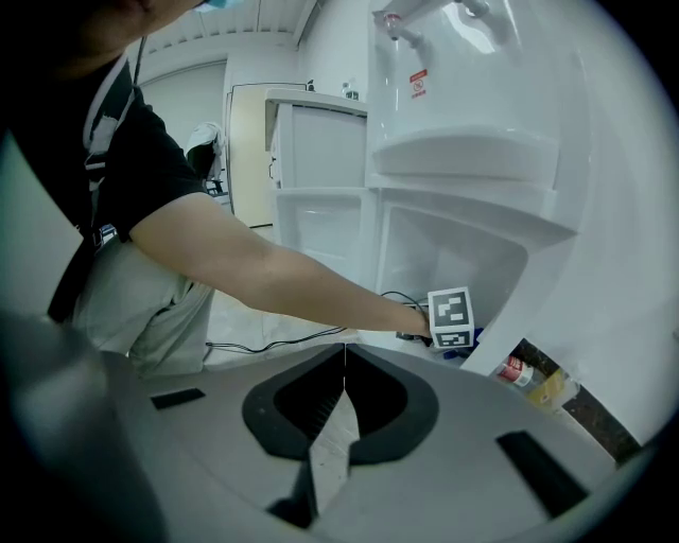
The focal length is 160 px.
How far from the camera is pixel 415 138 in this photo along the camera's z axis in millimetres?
118

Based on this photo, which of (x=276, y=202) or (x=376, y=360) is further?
(x=276, y=202)

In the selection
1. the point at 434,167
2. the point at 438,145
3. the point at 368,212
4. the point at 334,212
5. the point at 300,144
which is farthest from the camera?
the point at 300,144

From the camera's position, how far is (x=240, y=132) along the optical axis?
1340 millimetres

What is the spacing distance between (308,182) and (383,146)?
57.9 cm

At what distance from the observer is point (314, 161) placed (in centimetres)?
62.5

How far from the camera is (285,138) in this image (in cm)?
52.7

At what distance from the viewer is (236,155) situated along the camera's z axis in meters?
1.449

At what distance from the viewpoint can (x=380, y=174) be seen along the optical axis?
225mm

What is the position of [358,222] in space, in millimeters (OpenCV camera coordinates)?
(38, -104, 355)

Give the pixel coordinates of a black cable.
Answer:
[275,344]

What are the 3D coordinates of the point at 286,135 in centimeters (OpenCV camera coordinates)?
(-22.2, -54.0, 52.2)

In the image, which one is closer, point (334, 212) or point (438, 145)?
point (438, 145)

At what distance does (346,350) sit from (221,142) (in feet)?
7.150

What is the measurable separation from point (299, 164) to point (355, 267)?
1.735 feet

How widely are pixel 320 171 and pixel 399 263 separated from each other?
57.4 cm

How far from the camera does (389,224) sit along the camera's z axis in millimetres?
295

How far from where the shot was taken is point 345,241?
39.8 centimetres
